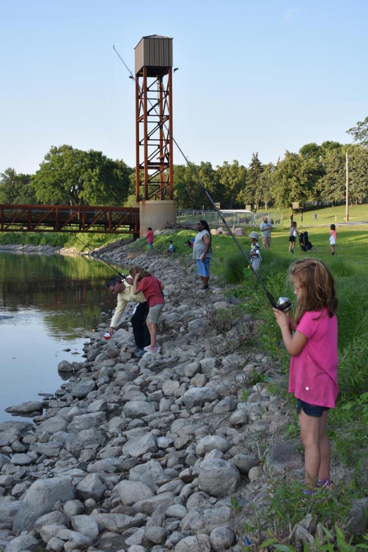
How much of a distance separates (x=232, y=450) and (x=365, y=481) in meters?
1.59

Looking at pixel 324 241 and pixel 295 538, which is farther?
pixel 324 241

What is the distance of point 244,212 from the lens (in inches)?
1778

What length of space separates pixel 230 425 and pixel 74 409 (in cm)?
275

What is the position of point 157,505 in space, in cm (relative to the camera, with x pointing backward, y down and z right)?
(-487, 195, -23)

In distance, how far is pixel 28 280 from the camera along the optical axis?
92.5 ft

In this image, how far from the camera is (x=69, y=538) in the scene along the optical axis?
456 centimetres

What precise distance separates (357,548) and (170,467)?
2.49 m

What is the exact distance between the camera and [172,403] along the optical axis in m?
7.52

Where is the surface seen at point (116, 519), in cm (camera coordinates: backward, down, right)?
(-480, 204, -57)

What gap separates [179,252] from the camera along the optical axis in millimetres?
28453

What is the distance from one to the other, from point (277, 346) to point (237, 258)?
631 centimetres

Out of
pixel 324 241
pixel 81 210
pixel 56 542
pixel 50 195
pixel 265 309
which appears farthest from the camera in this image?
pixel 50 195

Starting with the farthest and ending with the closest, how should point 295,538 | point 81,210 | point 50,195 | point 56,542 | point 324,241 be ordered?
point 50,195 > point 81,210 > point 324,241 > point 56,542 > point 295,538

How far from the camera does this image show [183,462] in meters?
5.74

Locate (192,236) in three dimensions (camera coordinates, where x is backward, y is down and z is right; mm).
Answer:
(-31828, -2204, 472)

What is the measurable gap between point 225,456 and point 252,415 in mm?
848

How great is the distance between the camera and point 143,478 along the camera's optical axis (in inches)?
213

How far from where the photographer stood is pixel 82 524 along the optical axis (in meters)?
4.75

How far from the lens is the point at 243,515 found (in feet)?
14.0

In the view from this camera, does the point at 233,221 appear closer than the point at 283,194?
Yes

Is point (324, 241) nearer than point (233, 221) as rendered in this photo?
Yes

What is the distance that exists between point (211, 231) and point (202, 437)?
97.8ft
